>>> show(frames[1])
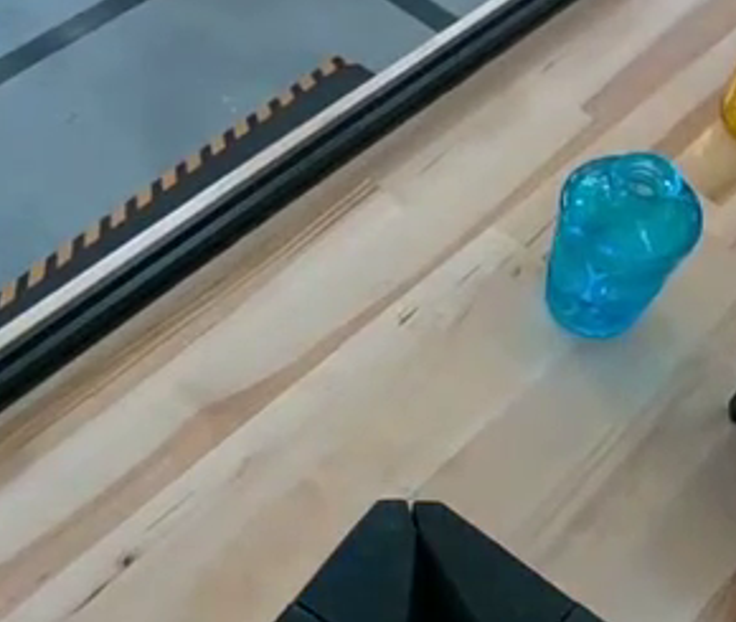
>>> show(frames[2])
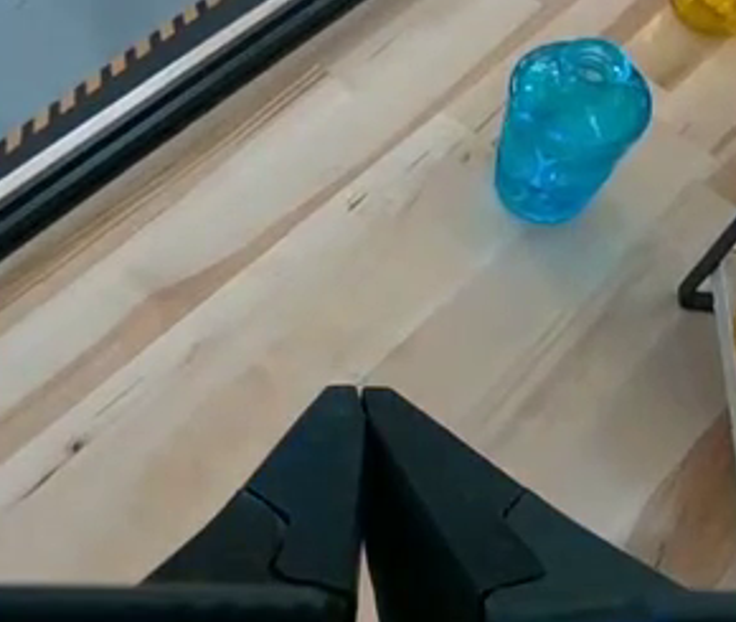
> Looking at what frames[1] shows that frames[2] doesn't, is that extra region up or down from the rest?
up
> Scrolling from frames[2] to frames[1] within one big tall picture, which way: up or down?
up
